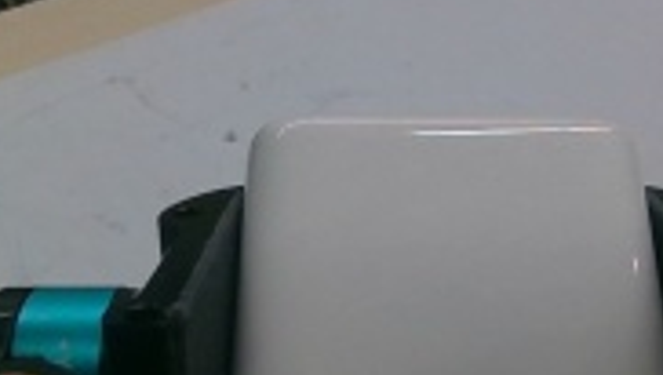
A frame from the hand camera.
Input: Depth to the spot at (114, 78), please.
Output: about 0.356 m
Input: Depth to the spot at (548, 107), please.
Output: about 0.321 m
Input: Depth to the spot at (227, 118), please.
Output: about 0.331 m
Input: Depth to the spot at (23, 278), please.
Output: about 0.279 m
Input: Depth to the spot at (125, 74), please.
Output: about 0.357 m
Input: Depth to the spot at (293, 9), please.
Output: about 0.384 m
